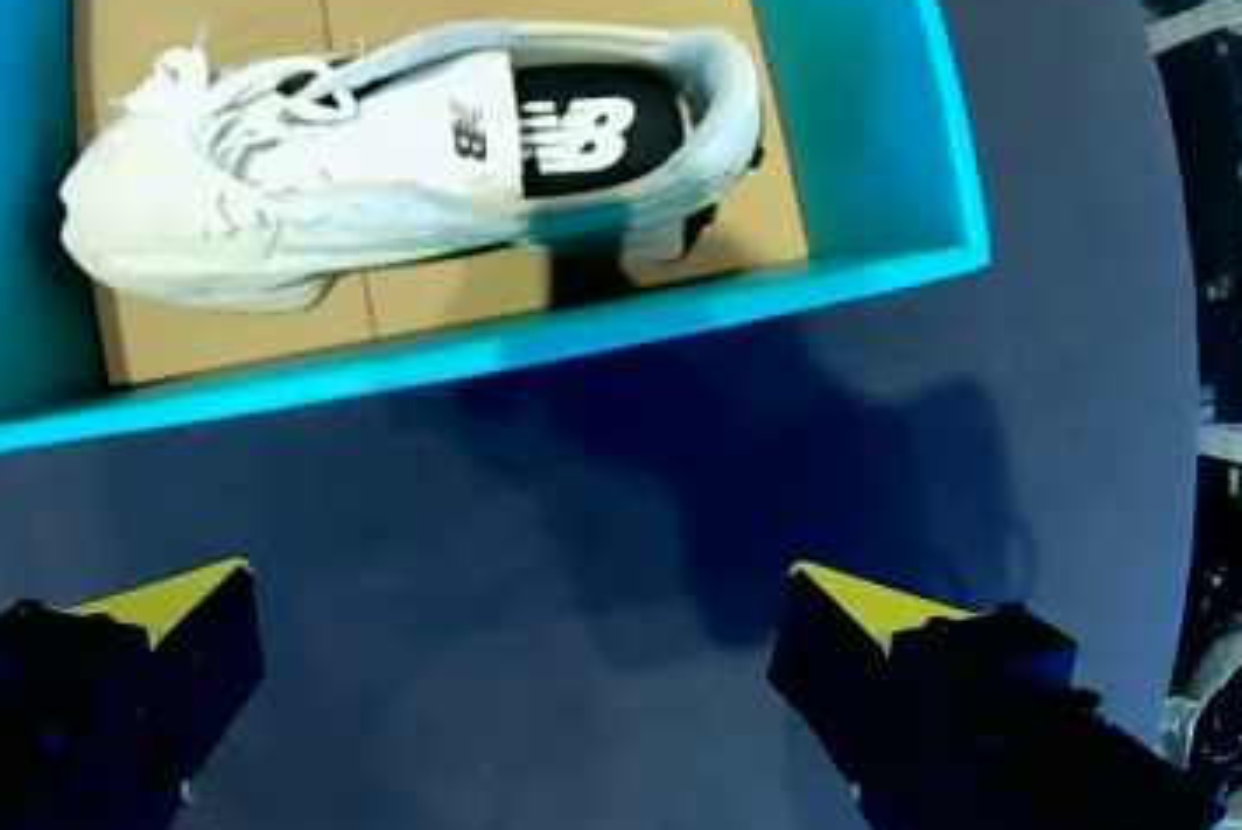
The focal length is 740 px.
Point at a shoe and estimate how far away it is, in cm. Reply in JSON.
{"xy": [267, 180], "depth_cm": 25.4}
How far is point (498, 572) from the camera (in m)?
0.342
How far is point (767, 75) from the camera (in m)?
0.338
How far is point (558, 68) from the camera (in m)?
0.288
